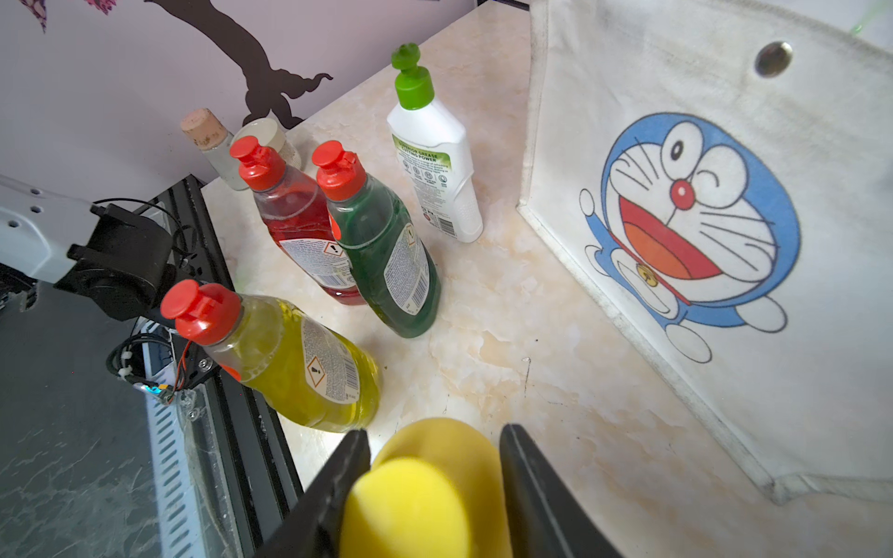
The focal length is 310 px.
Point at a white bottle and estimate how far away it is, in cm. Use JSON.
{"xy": [429, 134], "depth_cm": 27.2}
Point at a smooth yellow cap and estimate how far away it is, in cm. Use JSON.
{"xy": [404, 510], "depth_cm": 6.7}
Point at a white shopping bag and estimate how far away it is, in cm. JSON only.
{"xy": [708, 192], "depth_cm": 16.4}
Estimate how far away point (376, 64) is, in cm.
67.9
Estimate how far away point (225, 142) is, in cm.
48.4
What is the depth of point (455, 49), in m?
0.62
